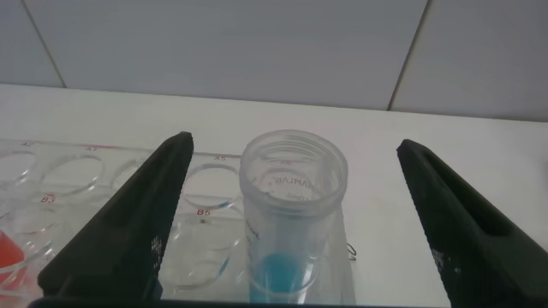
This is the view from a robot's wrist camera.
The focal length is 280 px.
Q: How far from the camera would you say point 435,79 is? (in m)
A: Roughly 0.307 m.
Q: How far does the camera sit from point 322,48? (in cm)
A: That's 29.3 cm.
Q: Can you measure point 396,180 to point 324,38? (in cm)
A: Straight line: 15.8 cm.
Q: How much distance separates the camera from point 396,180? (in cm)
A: 25.1 cm.
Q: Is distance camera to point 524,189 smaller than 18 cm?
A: No
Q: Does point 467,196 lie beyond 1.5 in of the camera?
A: Yes
